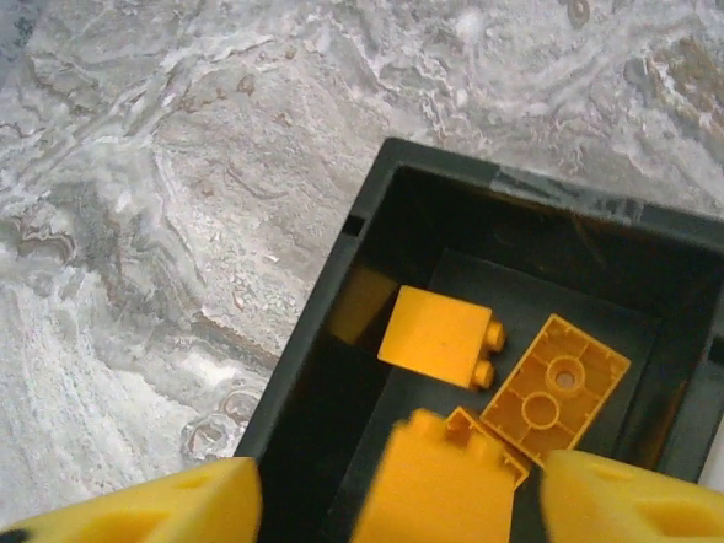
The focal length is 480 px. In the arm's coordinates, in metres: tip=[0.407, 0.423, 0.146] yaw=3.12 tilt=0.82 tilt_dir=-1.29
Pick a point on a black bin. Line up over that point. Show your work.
Black bin: at (320, 356)
Where the gripper would land: (487, 466)
Offset right in the picture ≈ -0.043 m
Offset up in the picture ≈ 0.036 m
Picture right, in the arm's axes = (cos(yaw), sin(yaw)) = (cos(3.12), sin(3.12)) = (-1.000, 0.022)
Picture up, in the arm's axes = (-sin(yaw), cos(yaw)) = (-0.022, -1.000)
Move = offset right × picture right + offset up × picture up = -0.043 × (-1.000, 0.022) + 0.036 × (-0.022, -1.000) = (0.042, -0.037) m
Target = tip + move = (0.407, 0.423) + (0.042, -0.037) = (0.449, 0.386) m
Distance to move = √(0.042² + (-0.037)²) = 0.056 m
Lined up before moving (within 0.02 m)? 0.056 ≥ 0.02, so no
